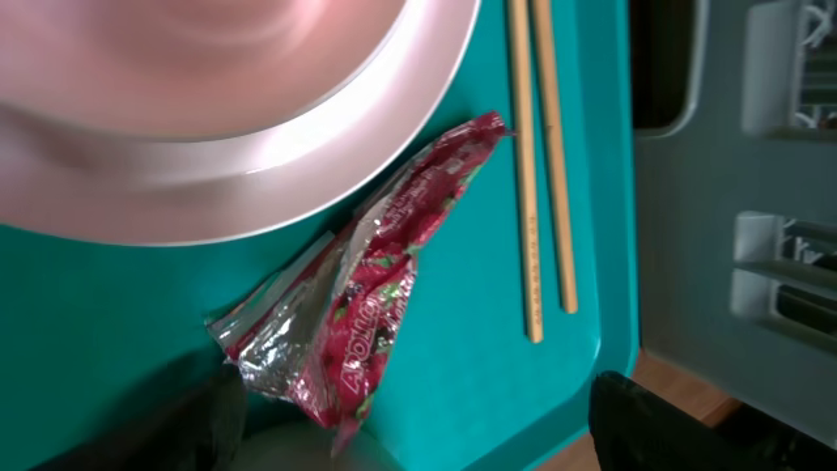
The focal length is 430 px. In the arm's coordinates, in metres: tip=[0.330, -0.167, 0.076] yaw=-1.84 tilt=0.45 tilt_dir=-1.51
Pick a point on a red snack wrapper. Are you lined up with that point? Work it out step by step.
Red snack wrapper: at (306, 335)
Going straight down, the gripper lands at: (345, 285)
Gap right in the image ≈ -0.016 m
Gap up in the image ≈ -0.011 m
Image right, in the arm's axes = (cos(yaw), sin(yaw)) = (cos(-1.84), sin(-1.84)) = (-0.266, -0.964)
Image up, in the arm's axes = (-sin(yaw), cos(yaw)) = (0.964, -0.266)
Move = gap right × image right + gap up × image up = -0.016 × (-0.266, -0.964) + (-0.011) × (0.964, -0.266) = (-0.006, 0.018) m
Target = tip + move = (0.330, -0.167) + (-0.006, 0.018) = (0.324, -0.149) m
Distance to move = √((-0.006)² + 0.018²) = 0.019 m
Lined up (within 0.02 m)? 0.019 < 0.02, so yes
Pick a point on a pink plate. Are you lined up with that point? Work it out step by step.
Pink plate: at (94, 187)
Going straight down, the gripper lands at: (345, 285)
Gap right in the image ≈ -0.067 m
Gap up in the image ≈ 0.039 m
Image right, in the arm's axes = (cos(yaw), sin(yaw)) = (cos(-1.84), sin(-1.84)) = (-0.266, -0.964)
Image up, in the arm's axes = (-sin(yaw), cos(yaw)) = (0.964, -0.266)
Move = gap right × image right + gap up × image up = -0.067 × (-0.266, -0.964) + 0.039 × (0.964, -0.266) = (0.055, 0.054) m
Target = tip + move = (0.330, -0.167) + (0.055, 0.054) = (0.385, -0.113) m
Distance to move = √(0.055² + 0.054²) = 0.077 m
Lined up (within 0.02 m)? 0.077 ≥ 0.02, so no
